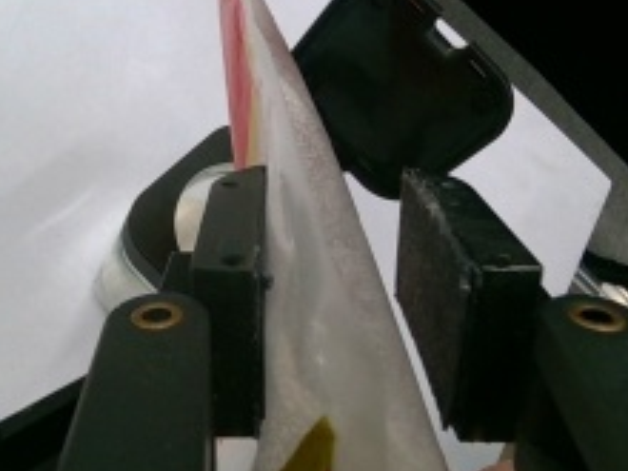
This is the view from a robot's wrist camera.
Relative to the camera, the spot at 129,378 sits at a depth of 64 mm.
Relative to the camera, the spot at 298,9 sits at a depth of 387 mm.
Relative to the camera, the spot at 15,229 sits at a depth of 266 mm.
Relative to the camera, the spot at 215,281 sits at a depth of 79 mm.
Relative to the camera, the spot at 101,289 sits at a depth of 260 mm.
